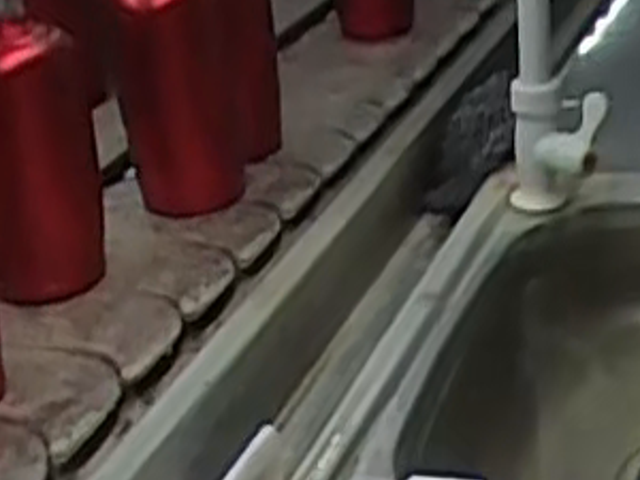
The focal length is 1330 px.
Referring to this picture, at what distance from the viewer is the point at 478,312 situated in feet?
2.779

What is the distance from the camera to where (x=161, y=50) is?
3.112 ft

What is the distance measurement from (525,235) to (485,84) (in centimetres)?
24.6

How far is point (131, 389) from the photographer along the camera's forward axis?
0.734m

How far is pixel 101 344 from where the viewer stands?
0.789m

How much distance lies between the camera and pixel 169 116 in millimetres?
977

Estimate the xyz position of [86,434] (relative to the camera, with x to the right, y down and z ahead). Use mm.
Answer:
(-120, 100, 683)

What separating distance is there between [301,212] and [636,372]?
0.257 m

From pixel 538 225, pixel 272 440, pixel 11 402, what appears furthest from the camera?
pixel 538 225

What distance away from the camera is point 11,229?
34.71 inches

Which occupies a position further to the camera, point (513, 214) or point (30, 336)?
point (513, 214)

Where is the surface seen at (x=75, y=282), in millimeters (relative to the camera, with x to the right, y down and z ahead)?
(-166, 29, 907)

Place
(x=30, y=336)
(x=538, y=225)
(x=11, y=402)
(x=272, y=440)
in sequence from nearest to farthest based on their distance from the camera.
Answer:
(x=272, y=440) < (x=11, y=402) < (x=30, y=336) < (x=538, y=225)

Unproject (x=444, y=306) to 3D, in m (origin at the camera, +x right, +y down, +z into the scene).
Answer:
(0.079, 0.042, 0.842)

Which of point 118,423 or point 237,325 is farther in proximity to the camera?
point 237,325

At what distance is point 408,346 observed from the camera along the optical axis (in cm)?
80.1

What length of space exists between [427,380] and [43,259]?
279 mm

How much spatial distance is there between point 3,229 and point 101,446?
238 mm

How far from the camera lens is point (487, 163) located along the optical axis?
1.040 metres

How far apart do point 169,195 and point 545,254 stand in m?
0.290

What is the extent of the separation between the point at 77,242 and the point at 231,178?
150 millimetres

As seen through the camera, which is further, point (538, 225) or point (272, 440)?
point (538, 225)

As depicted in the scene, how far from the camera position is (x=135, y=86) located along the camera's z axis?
0.959m
